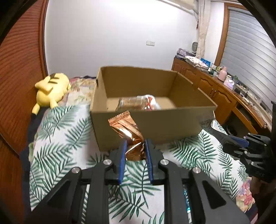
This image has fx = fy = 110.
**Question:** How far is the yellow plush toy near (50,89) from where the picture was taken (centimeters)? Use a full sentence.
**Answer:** The yellow plush toy near (50,89) has a depth from the camera of 57.5 cm.

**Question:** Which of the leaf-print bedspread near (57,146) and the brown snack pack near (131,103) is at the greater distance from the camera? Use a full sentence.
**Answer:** In terms of distance to the camera, between the leaf-print bedspread near (57,146) and the brown snack pack near (131,103) the larger belongs to the brown snack pack.

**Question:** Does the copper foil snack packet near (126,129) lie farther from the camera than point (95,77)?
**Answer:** no

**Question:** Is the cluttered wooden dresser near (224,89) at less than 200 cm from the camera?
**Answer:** yes

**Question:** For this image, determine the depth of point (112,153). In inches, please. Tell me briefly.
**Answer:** The camera sees point (112,153) at a depth of 3.7 in.

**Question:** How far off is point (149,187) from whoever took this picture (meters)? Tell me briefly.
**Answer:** Point (149,187) lies at roughly 0.182 m from the camera.

